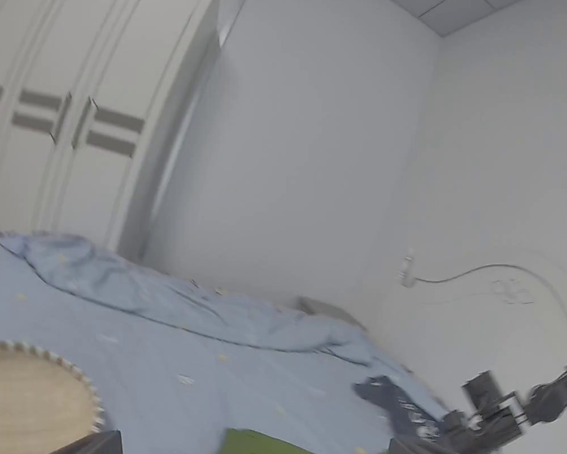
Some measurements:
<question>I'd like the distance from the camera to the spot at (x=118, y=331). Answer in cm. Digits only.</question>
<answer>66.2</answer>
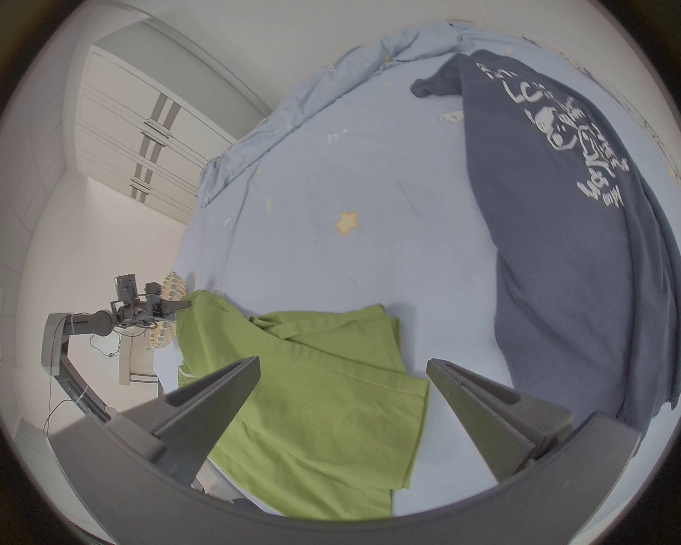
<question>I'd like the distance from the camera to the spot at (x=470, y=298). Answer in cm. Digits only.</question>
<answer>13.1</answer>
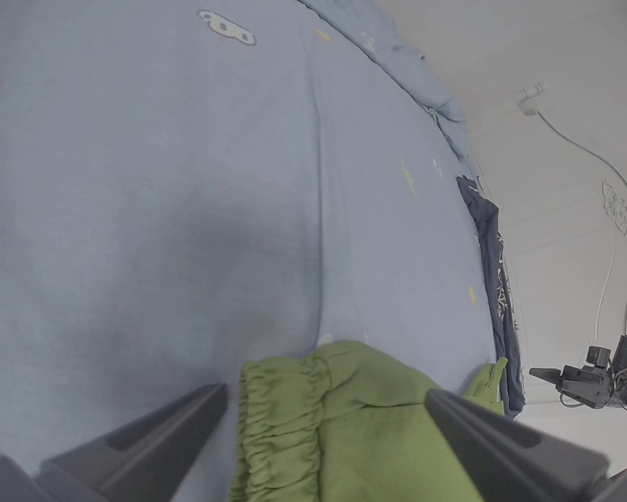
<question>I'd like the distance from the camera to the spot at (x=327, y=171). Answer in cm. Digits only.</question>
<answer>15.4</answer>
